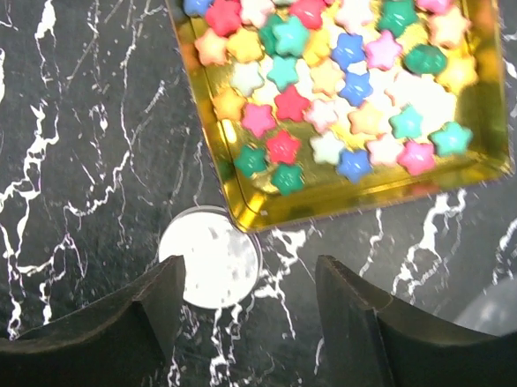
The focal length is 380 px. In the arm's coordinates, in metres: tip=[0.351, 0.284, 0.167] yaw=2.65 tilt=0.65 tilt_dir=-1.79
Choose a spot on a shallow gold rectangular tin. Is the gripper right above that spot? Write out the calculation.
Shallow gold rectangular tin: at (263, 210)
Where the gripper would land: (286, 193)
Offset right in the image ≈ -0.016 m
Offset up in the image ≈ -0.012 m
Image right, in the arm's axes = (cos(yaw), sin(yaw)) = (cos(2.65), sin(2.65)) = (-0.882, 0.472)
Image up, in the arm's axes = (-sin(yaw), cos(yaw)) = (-0.472, -0.882)
Move = offset right × image right + offset up × image up = -0.016 × (-0.882, 0.472) + (-0.012) × (-0.472, -0.882) = (0.020, 0.003) m
New position = tip + move = (0.351, 0.284) + (0.020, 0.003) = (0.371, 0.287) m
Length of the move = √(0.020² + 0.003²) = 0.02022 m
Lined up (within 0.02 m)? 0.02022 ≥ 0.02, so no
